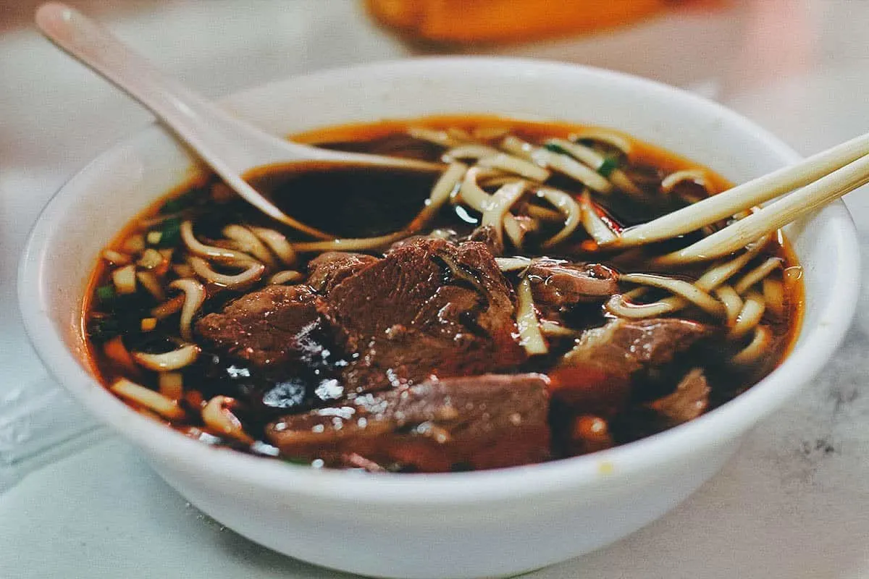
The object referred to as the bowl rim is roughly 16.2 cm long.
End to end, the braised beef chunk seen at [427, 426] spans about 6.1 cm.
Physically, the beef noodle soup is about 18.2 cm in length.
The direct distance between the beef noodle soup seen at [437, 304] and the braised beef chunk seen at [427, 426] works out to 4.9 cm.
